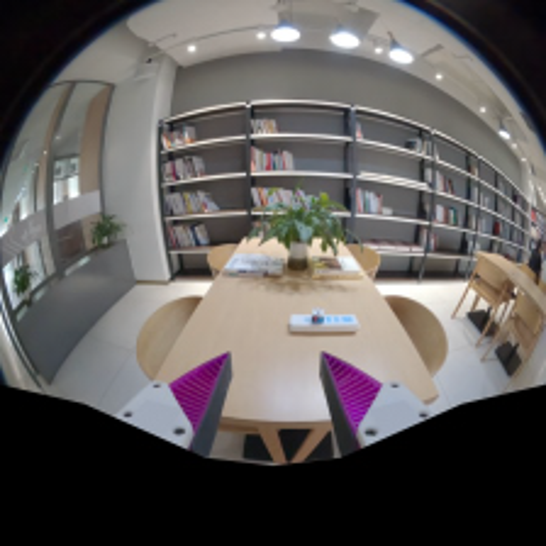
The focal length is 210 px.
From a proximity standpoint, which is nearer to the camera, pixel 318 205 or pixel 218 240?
pixel 318 205

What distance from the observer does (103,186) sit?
195.4 cm

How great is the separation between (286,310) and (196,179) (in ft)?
6.49

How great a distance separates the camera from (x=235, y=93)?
177.1cm

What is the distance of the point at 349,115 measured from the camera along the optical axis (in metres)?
1.69

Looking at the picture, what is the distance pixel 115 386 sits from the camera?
3.431 feet

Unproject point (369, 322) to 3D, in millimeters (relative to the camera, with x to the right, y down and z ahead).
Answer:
(299, 158, 607)

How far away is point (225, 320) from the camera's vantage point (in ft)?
2.13

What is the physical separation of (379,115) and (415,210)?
4.281 feet

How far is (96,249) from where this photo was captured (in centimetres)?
187.0

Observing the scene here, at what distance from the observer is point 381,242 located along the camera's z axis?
2334mm

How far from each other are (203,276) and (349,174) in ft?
7.02

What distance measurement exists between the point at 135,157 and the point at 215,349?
2504mm

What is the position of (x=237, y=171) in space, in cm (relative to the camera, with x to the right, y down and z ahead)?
(-40.9, -114.8, 222.8)

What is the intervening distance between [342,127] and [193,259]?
2563mm

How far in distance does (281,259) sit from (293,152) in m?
1.68

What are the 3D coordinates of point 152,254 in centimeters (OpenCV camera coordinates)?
(-151.1, -22.0, 235.2)

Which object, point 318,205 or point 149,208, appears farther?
point 149,208

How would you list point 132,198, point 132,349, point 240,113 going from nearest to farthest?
point 132,349
point 240,113
point 132,198

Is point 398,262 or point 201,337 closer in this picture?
point 201,337

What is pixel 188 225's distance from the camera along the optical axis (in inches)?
95.70

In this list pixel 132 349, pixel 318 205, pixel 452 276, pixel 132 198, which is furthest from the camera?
pixel 452 276

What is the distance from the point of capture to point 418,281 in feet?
7.60
